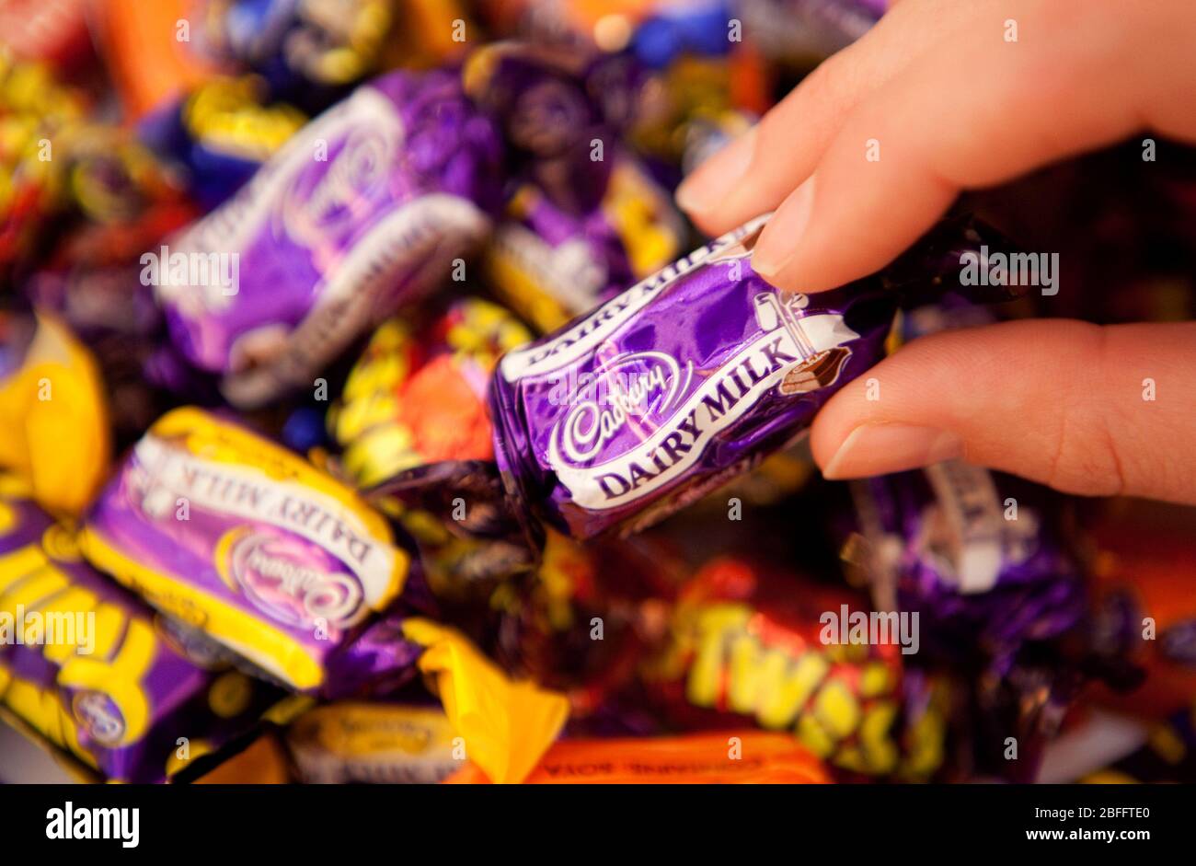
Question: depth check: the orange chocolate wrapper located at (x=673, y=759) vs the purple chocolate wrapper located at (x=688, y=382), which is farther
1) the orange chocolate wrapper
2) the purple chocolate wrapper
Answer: 1)

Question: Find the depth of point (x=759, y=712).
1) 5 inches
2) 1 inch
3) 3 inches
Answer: 1)

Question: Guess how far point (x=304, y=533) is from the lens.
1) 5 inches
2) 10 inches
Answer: 1)

